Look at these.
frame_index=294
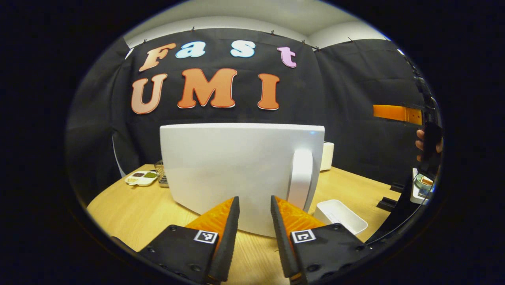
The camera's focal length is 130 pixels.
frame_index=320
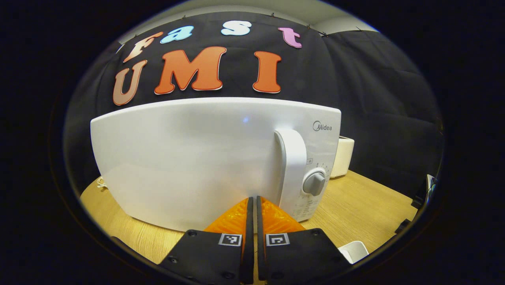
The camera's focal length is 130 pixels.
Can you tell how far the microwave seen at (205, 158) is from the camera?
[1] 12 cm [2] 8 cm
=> [1] 12 cm
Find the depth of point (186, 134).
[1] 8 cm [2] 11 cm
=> [2] 11 cm
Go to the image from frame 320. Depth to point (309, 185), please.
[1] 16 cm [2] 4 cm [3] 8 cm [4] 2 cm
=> [1] 16 cm
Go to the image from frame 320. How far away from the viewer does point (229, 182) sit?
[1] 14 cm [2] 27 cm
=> [1] 14 cm
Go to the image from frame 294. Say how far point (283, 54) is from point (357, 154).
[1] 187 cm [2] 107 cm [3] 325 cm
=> [2] 107 cm
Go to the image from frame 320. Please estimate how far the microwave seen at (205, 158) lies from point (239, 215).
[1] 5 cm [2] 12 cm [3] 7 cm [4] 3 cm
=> [3] 7 cm
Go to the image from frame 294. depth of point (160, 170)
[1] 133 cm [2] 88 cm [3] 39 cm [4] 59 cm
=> [3] 39 cm
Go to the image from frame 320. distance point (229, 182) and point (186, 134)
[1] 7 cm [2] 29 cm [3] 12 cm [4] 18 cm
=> [1] 7 cm
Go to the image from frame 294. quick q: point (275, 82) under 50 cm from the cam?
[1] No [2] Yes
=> [1] No
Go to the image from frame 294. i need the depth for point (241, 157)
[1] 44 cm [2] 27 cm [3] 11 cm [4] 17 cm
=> [4] 17 cm
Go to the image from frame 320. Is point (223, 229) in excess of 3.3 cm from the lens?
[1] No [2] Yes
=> [2] Yes
